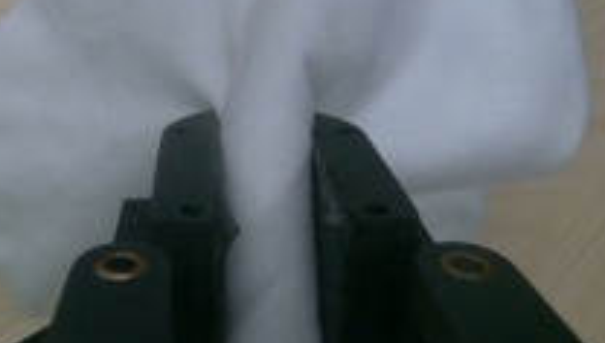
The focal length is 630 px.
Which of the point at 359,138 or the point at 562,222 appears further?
the point at 562,222

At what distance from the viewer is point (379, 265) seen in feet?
0.26

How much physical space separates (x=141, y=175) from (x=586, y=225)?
19.9 centimetres

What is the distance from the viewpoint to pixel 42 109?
0.12m

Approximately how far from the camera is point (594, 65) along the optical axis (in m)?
0.30

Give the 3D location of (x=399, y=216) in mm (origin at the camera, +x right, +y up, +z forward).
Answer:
(11, -5, 76)

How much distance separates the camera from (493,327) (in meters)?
0.07

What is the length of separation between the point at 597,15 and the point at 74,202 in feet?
0.92

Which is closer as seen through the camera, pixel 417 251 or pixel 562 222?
pixel 417 251

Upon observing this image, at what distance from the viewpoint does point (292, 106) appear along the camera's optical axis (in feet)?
0.31

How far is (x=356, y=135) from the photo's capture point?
95 mm

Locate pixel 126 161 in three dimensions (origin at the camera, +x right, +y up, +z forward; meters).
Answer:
(-0.034, 0.002, 0.119)

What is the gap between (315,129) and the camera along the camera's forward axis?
0.10 m

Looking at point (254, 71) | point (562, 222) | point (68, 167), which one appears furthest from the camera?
point (562, 222)

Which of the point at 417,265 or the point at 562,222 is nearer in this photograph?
the point at 417,265

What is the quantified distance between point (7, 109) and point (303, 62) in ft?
0.21

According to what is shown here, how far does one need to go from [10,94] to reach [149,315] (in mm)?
82

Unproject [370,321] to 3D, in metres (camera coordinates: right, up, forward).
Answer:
(0.008, -0.018, 0.082)

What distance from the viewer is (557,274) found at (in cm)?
25.1

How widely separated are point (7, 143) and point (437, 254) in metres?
0.09

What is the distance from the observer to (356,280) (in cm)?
7.9

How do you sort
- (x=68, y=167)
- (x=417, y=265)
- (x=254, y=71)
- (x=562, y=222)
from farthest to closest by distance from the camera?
(x=562, y=222) > (x=68, y=167) > (x=254, y=71) > (x=417, y=265)

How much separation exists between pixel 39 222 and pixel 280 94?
0.218 ft
